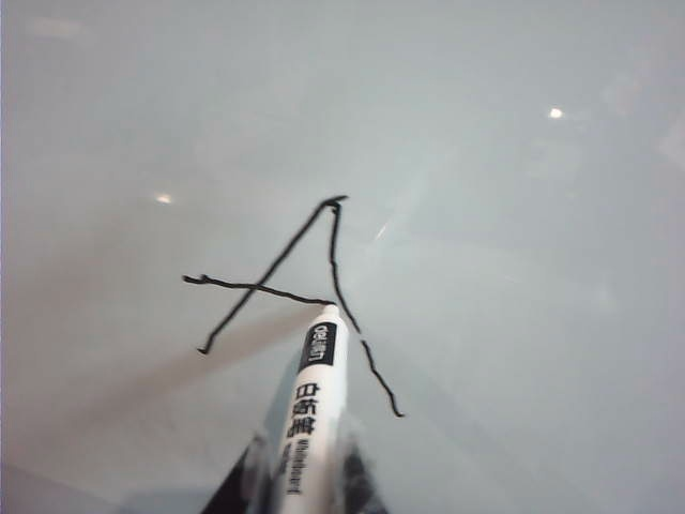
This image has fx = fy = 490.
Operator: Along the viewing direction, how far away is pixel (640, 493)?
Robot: Estimated at 0.202 meters.
